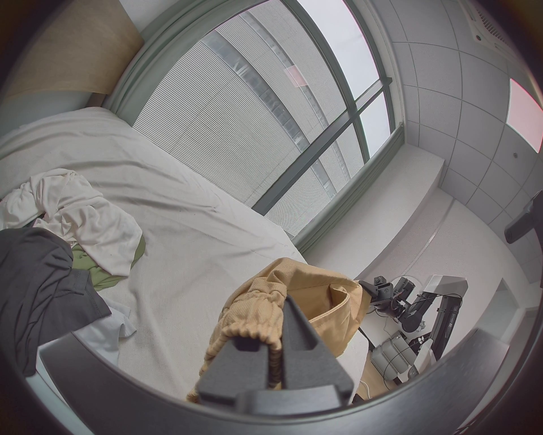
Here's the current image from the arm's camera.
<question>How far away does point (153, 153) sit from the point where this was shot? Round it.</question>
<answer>~0.64 m.</answer>
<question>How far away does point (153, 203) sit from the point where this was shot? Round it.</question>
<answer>~0.40 m.</answer>
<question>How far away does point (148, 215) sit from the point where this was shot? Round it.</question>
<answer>~0.35 m.</answer>
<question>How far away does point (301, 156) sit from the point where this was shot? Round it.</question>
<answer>~1.47 m.</answer>
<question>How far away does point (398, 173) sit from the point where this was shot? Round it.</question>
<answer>~1.77 m.</answer>
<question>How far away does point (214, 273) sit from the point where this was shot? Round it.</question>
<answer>~0.41 m.</answer>
